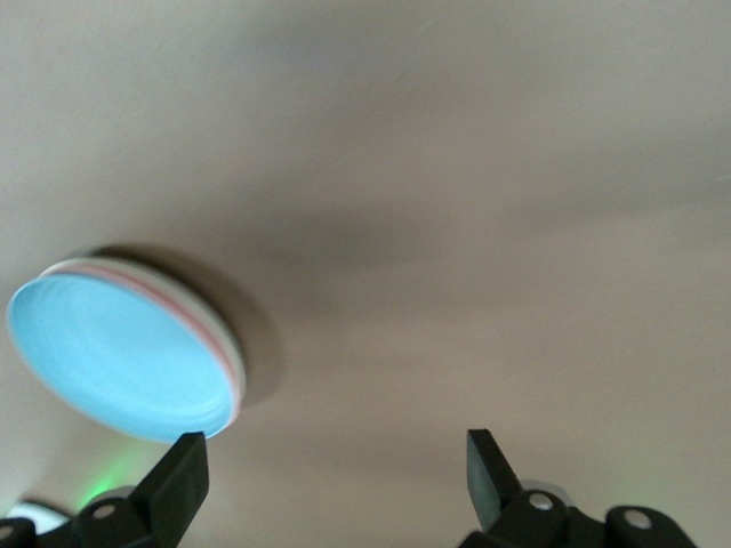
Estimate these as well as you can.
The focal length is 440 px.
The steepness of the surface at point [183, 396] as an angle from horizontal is 15 degrees.
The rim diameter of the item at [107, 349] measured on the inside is 0.186 meters.
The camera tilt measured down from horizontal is 53 degrees.
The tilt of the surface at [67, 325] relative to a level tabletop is 27 degrees.
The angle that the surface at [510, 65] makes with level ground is 0 degrees.
